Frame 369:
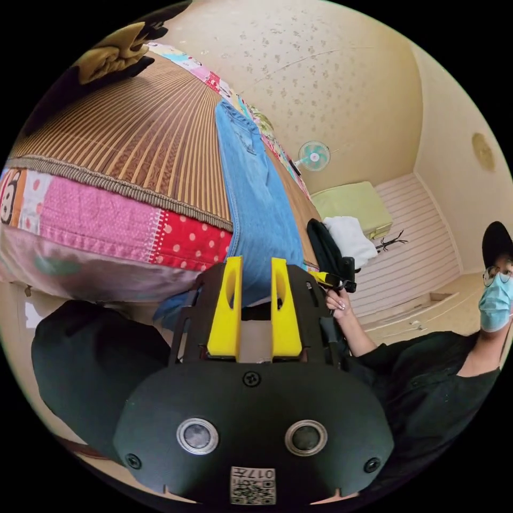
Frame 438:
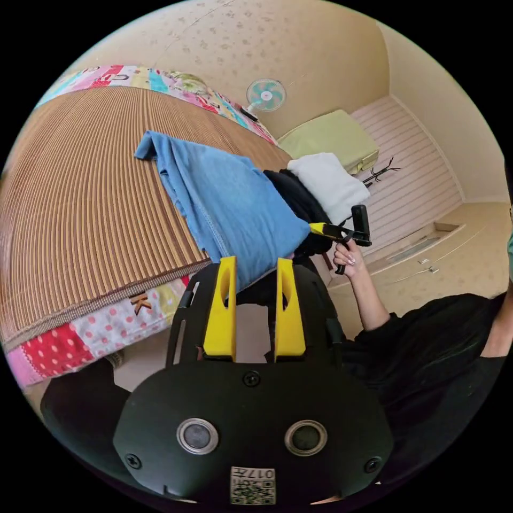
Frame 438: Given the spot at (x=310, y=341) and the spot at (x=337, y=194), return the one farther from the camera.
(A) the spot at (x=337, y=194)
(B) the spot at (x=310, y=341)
A
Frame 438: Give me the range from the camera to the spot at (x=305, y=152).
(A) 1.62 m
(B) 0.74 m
A
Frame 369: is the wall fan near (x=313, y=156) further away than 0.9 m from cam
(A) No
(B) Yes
B
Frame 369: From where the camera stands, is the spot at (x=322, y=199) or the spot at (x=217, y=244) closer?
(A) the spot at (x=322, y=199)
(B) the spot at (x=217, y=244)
B
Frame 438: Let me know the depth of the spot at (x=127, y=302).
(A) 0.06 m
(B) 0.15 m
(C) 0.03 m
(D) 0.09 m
B
